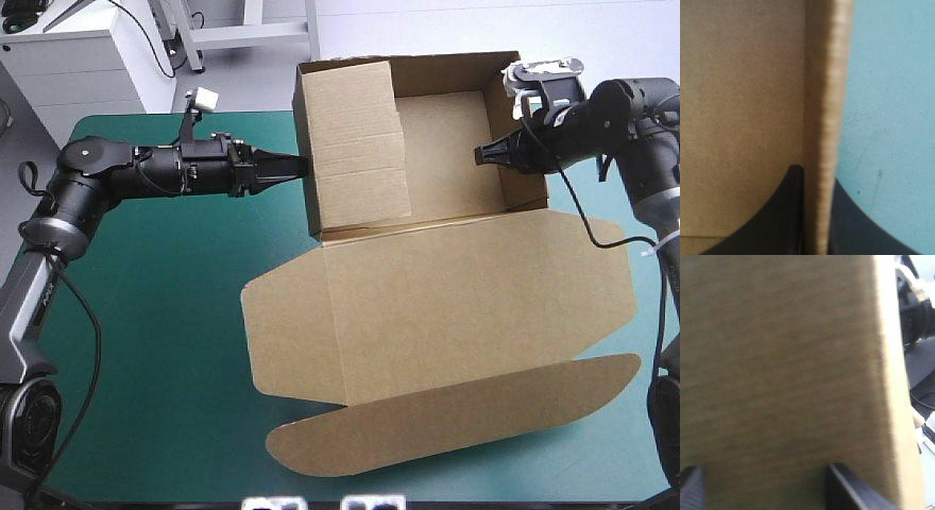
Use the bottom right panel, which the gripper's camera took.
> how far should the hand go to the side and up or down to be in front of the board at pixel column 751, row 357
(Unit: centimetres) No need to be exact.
It needs 1 cm left and 5 cm up.
